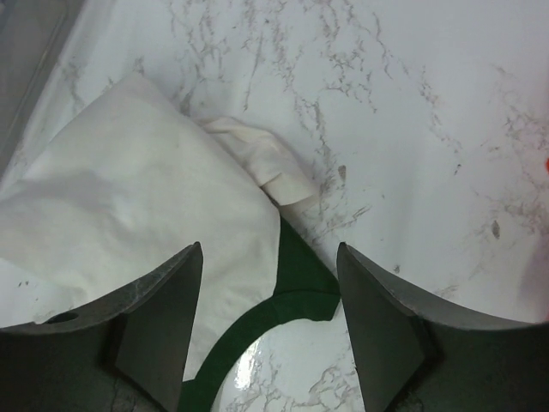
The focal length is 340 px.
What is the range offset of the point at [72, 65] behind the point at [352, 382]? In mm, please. 156
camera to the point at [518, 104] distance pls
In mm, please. 264
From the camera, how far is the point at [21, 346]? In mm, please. 45
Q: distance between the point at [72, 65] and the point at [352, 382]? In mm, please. 492
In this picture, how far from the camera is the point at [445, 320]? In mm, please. 69
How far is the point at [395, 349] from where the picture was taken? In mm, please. 80
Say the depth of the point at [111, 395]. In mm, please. 69
